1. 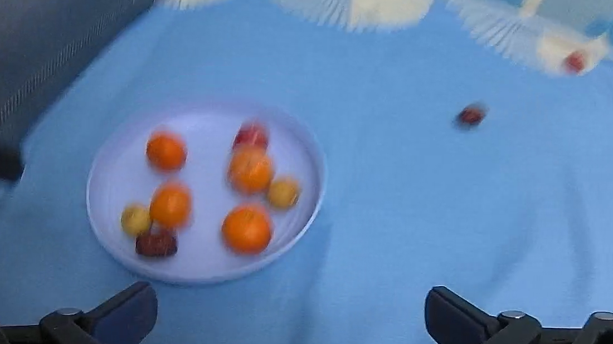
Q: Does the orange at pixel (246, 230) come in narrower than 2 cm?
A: Nope.
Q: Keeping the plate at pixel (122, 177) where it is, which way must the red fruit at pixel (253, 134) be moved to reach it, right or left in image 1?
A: Left.
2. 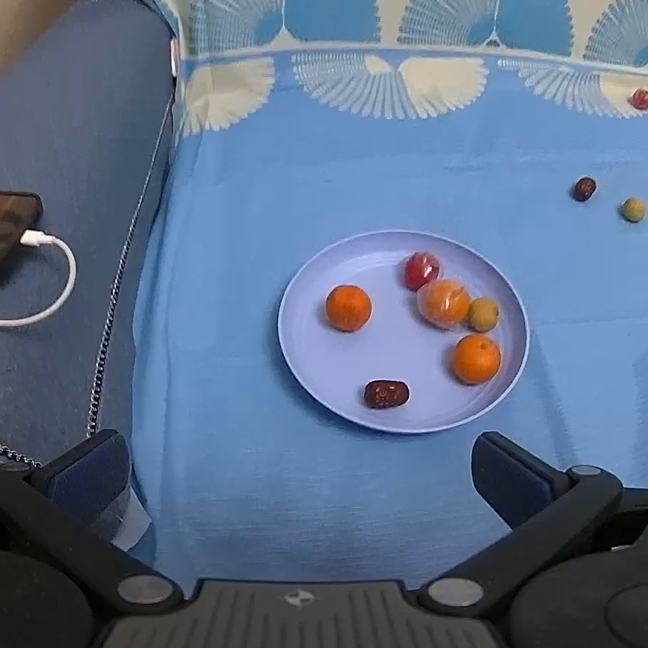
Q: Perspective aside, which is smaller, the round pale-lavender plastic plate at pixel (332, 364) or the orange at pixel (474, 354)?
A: The orange.
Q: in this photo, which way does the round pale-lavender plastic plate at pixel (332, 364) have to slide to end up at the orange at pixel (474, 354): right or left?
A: Right.
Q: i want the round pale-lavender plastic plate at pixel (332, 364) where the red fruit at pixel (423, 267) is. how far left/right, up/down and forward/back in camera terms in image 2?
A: 7.9 cm to the right, then 7.7 cm up, then 3.2 cm forward.
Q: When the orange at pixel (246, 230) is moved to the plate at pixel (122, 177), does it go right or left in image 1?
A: Left.
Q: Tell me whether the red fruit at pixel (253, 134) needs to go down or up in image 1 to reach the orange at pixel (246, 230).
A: Down.
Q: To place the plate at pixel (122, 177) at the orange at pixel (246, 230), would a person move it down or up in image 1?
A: Down.
